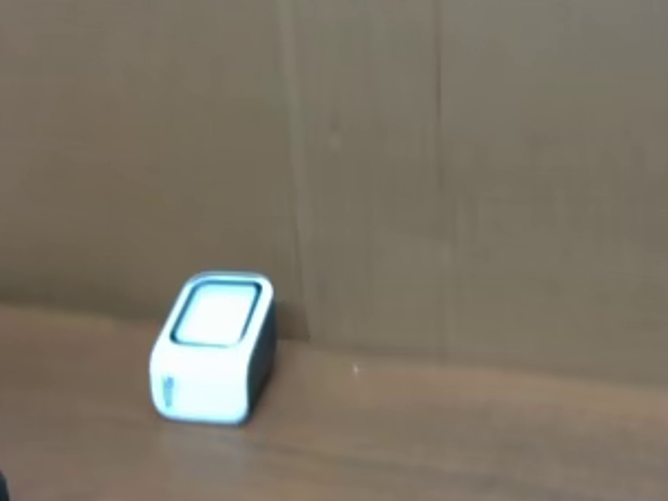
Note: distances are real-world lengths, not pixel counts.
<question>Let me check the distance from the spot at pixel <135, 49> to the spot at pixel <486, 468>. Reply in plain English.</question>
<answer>The spot at pixel <135, 49> and the spot at pixel <486, 468> sit about 50.7 cm from each other.</answer>
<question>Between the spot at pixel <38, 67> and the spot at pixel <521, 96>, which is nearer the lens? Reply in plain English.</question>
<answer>Comparing the spot at pixel <521, 96> and the spot at pixel <38, 67>, the smaller distance from the camera belongs to the spot at pixel <521, 96>.</answer>
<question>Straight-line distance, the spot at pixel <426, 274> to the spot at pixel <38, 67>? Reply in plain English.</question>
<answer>Taking depth into account, the spot at pixel <426, 274> and the spot at pixel <38, 67> are 46.2 cm apart.</answer>
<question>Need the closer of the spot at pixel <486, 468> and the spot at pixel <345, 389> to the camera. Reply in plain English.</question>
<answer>Weighing the spot at pixel <486, 468> against the spot at pixel <345, 389> for camera distance, the nearer is the spot at pixel <486, 468>.</answer>
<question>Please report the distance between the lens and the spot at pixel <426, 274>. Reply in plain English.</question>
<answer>From the viewpoint of this photo, the spot at pixel <426, 274> is 67.9 cm away.</answer>
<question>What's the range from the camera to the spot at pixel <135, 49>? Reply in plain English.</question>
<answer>From the lens, the spot at pixel <135, 49> is about 70.9 cm away.</answer>
